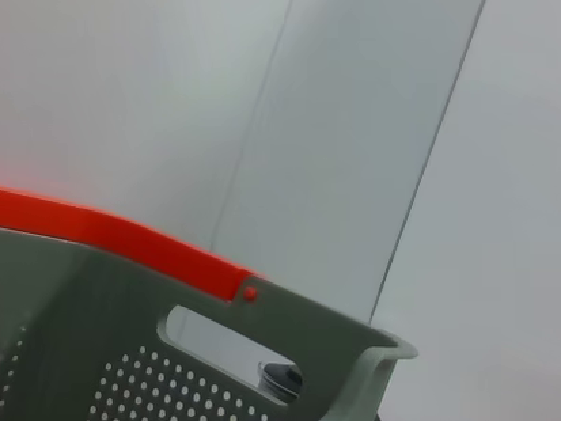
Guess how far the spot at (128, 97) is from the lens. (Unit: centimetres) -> 55.8 cm
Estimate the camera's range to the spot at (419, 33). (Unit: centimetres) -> 85.4 cm
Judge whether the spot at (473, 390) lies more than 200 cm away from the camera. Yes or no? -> no
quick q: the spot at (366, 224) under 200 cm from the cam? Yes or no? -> yes
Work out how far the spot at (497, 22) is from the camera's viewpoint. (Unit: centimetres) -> 94.7 cm
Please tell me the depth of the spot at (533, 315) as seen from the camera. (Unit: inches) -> 36.1 in
